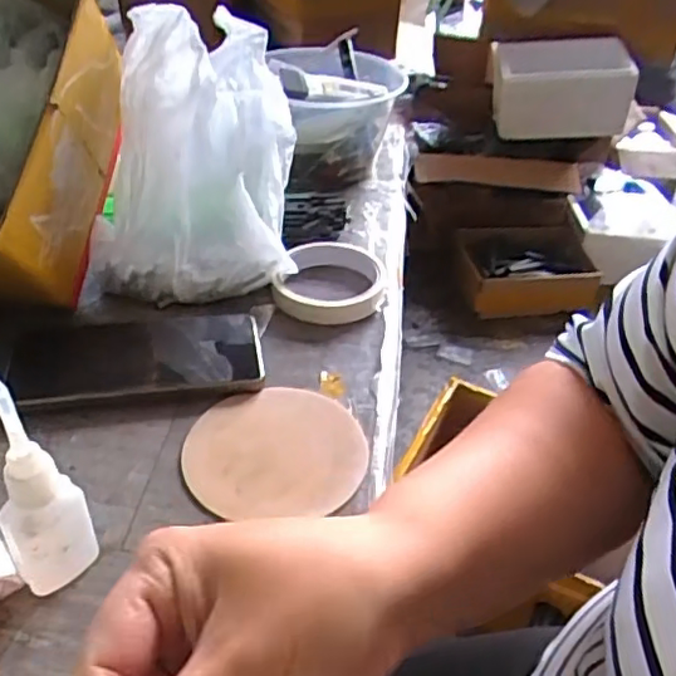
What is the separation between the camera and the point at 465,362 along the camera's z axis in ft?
5.309

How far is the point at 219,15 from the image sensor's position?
0.556 metres

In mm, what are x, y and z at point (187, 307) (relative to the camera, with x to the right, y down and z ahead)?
(-113, -23, 526)

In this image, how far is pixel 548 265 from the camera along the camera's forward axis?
5.557ft

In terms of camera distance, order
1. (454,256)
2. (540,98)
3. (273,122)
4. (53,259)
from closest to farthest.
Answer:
(53,259) < (273,122) < (540,98) < (454,256)

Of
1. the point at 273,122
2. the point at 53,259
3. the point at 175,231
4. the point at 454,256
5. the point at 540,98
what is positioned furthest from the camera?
the point at 454,256

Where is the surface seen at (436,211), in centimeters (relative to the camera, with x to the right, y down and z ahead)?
(24.5, -31.4, 174.3)

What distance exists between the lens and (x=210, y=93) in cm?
51.1

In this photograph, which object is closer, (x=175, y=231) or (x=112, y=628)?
(x=112, y=628)

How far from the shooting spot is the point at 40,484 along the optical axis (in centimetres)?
30.7

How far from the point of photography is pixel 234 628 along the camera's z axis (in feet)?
0.653

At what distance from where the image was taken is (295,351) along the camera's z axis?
0.492 metres

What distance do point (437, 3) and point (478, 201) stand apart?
0.722 meters

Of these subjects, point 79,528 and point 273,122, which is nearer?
point 79,528

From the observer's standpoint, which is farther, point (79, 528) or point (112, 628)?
point (79, 528)

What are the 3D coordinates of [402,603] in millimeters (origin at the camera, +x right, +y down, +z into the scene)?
(21, 85, 224)

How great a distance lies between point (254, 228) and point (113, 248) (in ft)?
0.347

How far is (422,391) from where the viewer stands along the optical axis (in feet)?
5.131

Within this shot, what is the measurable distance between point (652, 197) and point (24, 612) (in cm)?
187.2

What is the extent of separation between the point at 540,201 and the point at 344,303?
1.387m

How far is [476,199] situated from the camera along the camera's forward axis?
1753mm

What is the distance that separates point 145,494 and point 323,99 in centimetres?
38.8

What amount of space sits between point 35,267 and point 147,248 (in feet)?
0.317
